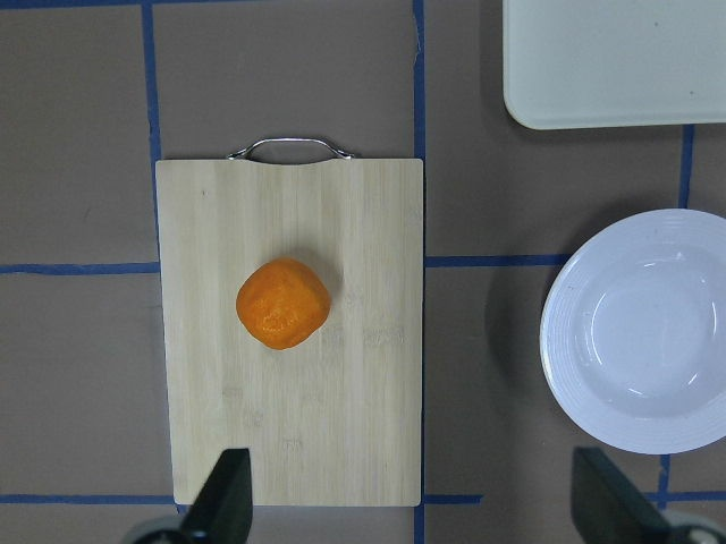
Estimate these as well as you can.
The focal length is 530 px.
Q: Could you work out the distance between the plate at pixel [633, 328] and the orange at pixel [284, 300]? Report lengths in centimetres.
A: ~32.3 cm
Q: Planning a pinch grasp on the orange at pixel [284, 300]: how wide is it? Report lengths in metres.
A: ~0.076 m
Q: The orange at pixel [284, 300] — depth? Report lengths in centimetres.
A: ~42.1 cm
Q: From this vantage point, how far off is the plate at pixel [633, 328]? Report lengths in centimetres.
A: ~49.0 cm
